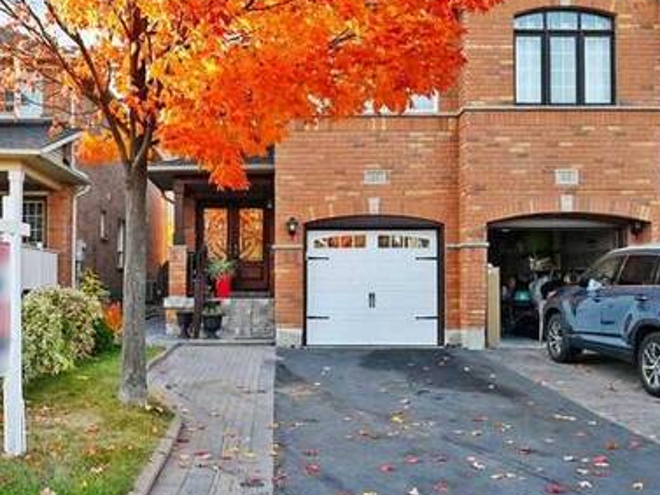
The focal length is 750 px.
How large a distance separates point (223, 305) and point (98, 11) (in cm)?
956

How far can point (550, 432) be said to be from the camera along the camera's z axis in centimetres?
771

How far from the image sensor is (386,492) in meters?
5.62

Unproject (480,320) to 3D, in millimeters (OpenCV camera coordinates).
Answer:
(2704, 1329, 14024)

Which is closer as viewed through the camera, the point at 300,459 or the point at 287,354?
the point at 300,459

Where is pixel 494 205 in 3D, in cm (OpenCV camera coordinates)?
(291, -76, 1376)

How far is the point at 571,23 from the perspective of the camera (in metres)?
14.2

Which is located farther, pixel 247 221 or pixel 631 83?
pixel 247 221

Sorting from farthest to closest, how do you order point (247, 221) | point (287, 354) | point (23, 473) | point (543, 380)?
point (247, 221) → point (287, 354) → point (543, 380) → point (23, 473)

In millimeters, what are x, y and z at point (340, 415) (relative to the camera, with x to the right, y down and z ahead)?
(102, 1838, 8311)

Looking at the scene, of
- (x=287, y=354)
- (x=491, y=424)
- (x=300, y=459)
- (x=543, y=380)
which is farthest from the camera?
(x=287, y=354)

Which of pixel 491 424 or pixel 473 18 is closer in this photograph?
pixel 491 424

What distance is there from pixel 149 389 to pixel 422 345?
671 centimetres

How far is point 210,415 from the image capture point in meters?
8.09

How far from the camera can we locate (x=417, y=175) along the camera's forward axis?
46.4 feet

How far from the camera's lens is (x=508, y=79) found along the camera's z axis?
13.8 meters

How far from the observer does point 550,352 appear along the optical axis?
41.4ft

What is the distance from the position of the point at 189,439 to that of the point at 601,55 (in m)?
11.0

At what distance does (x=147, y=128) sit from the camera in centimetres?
755

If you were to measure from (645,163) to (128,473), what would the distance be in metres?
11.7

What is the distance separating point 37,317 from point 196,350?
15.1ft

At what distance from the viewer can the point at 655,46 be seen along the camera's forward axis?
1423 centimetres

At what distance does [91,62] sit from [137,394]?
3.39 meters
